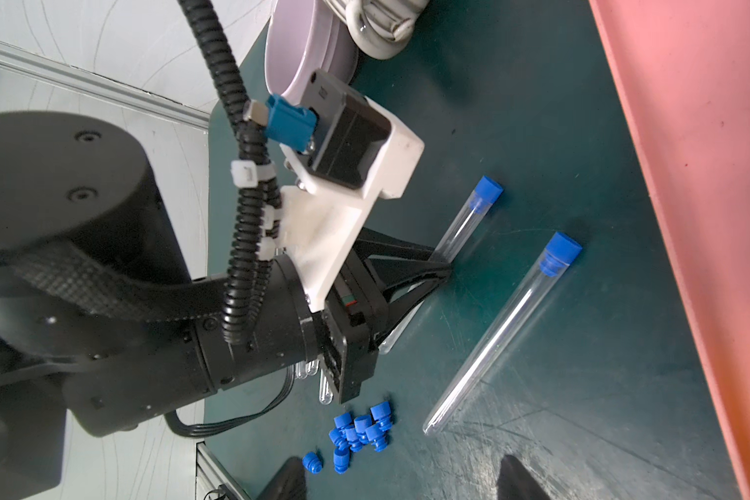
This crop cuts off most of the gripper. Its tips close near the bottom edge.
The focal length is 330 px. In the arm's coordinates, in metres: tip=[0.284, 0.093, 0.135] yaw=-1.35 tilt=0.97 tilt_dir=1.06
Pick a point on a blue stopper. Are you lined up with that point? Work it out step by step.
Blue stopper: pixel (563, 249)
Where the gripper would land if lowered straight down: (571, 409)
Error right in the picture ~ 0.005 m (as if seen from straight overhead; perspective puts the point's pixel left of the landing spot)
Error up in the picture ~ 0.081 m
Picture right, in the arm's axes = (cos(yaw), sin(yaw)) = (cos(-1.35), sin(-1.35)) = (0.219, -0.976)
Picture up, in the arm's axes = (-sin(yaw), cos(yaw)) = (0.976, 0.219)
Move = error right * picture right + error up * picture up = 0.005 * (0.219, -0.976) + 0.081 * (0.976, 0.219) = (0.080, 0.013) m
Target = tip + move = (0.284, 0.093) + (0.080, 0.013) = (0.364, 0.106) m
Length of the move = sqrt(0.080**2 + 0.013**2) = 0.081 m
Lined up (within 0.02 m)? 0.081 >= 0.02, so no
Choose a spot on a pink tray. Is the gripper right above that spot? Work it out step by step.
Pink tray: pixel (746, 156)
Where the gripper would land if lowered straight down: (571, 409)
Error right in the picture ~ 0.075 m
Error up in the picture ~ 0.106 m
Picture right, in the arm's axes = (cos(yaw), sin(yaw)) = (cos(-1.35), sin(-1.35)) = (0.219, -0.976)
Picture up, in the arm's axes = (-sin(yaw), cos(yaw)) = (0.976, 0.219)
Move = error right * picture right + error up * picture up = 0.075 * (0.219, -0.976) + 0.106 * (0.976, 0.219) = (0.120, -0.050) m
Target = tip + move = (0.284, 0.093) + (0.120, -0.050) = (0.404, 0.043) m
Length of the move = sqrt(0.120**2 + (-0.050)**2) = 0.130 m
Lined up (within 0.02 m)? 0.130 >= 0.02, so no
